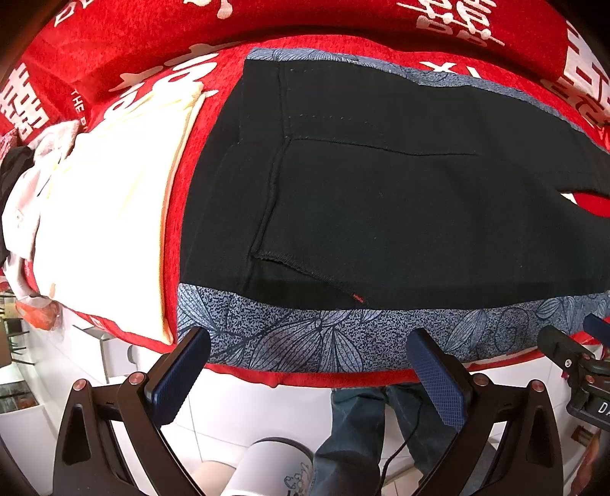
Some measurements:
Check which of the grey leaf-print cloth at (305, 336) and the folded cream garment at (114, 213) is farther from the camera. the folded cream garment
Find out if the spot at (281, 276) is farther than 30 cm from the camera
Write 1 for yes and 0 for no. 0
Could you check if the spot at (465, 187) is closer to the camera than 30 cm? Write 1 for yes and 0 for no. 1
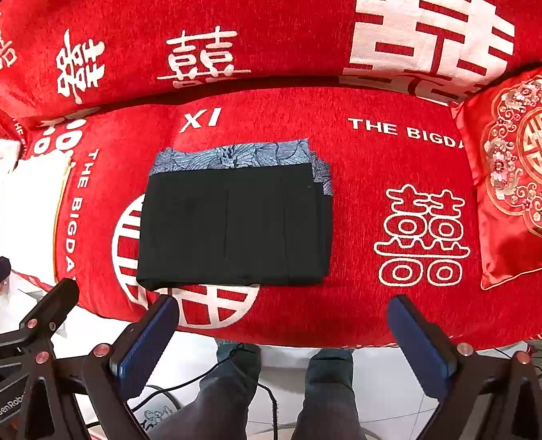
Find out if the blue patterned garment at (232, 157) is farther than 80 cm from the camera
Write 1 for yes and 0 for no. 0
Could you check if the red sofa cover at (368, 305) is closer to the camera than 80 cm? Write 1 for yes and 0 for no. 1
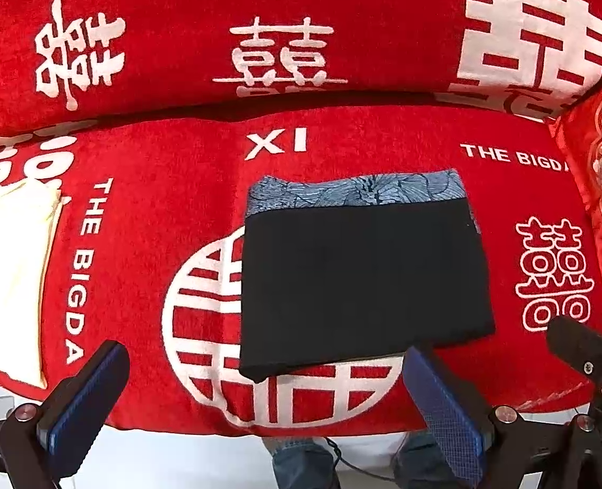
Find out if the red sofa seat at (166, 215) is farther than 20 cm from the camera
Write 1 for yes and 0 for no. 1
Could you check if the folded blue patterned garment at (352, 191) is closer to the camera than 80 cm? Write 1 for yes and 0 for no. 1
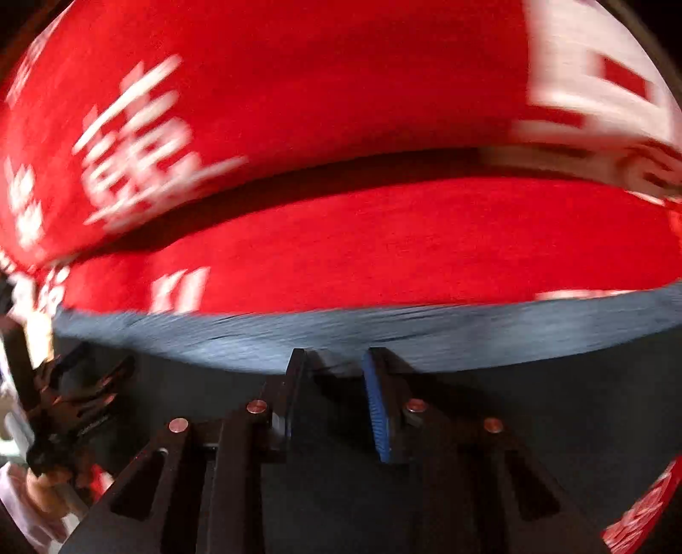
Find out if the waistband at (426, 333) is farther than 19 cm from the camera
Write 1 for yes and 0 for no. 0
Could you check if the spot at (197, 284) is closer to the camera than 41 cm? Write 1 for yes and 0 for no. 1
